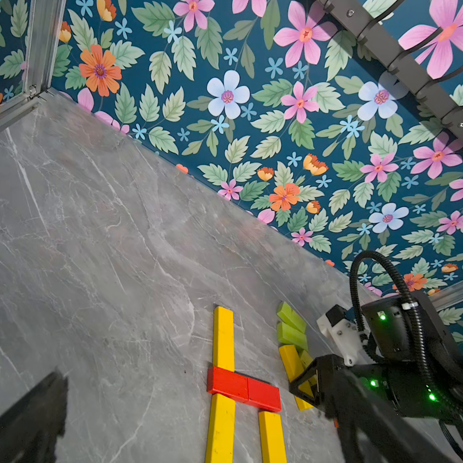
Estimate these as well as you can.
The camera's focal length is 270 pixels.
Question: How far off are the gripper fingertips from the short yellow block at column 224, row 316? Roughly is fine.
Answer: The distance from the fingertips to the short yellow block at column 224, row 316 is 346 mm.

